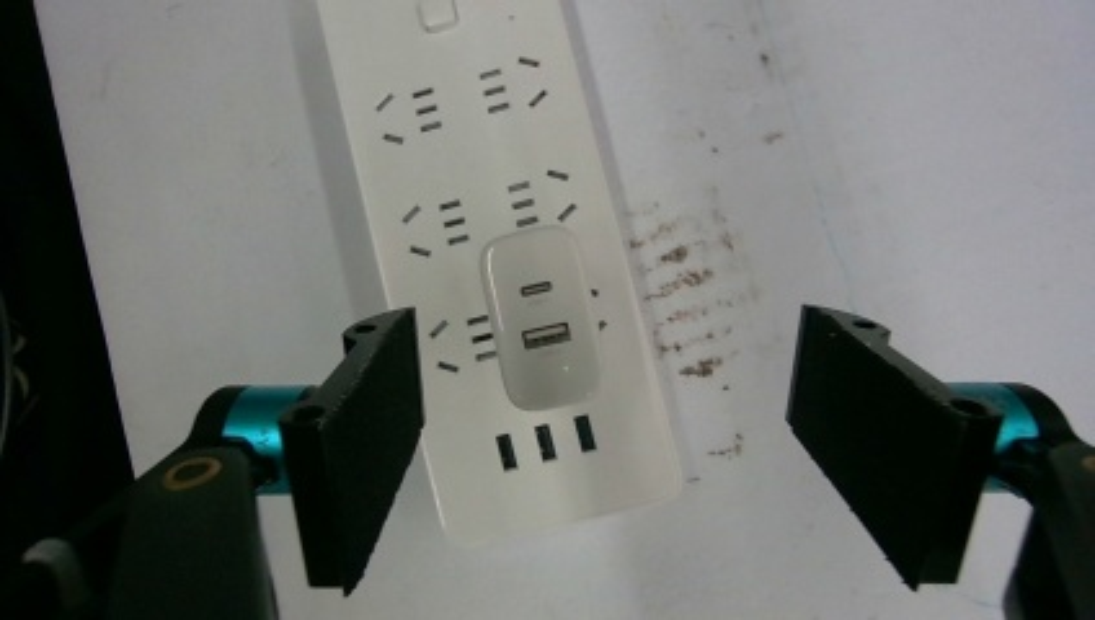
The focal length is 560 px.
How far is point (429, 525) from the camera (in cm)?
22.3
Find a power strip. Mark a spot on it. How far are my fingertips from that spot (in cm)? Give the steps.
Where the fingertips would meet: at (591, 342), depth: about 11.2 cm
Power strip: at (458, 81), depth: about 20.0 cm
Ahead = object depth - fingertip depth = 20.0 - 11.2 = 8.8 cm
Right of the fingertips: about -4.0 cm
Down from the fingertips: about -8.8 cm
Total distance = sqrt(ahead^2 + right^2 + down^2) = sqrt(8.8^2 + (-4.0)^2 + (-8.8)^2) = 13.1 cm
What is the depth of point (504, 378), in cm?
19.2
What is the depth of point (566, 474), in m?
0.19
